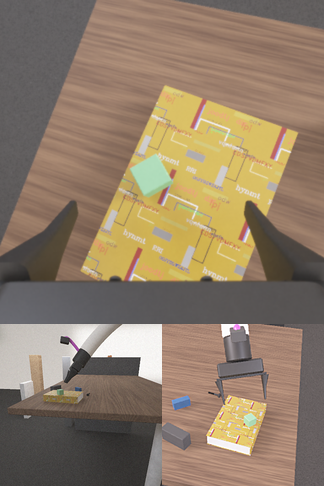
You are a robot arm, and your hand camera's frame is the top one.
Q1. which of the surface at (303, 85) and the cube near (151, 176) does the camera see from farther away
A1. surface at (303, 85)

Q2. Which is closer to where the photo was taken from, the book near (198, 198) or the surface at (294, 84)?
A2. book near (198, 198)

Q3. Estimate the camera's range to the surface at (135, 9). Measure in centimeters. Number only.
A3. 30.0

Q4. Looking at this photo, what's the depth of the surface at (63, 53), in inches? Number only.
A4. 54.3

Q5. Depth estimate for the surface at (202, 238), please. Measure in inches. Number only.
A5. 8.6

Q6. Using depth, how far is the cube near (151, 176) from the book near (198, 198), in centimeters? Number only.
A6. 4.5

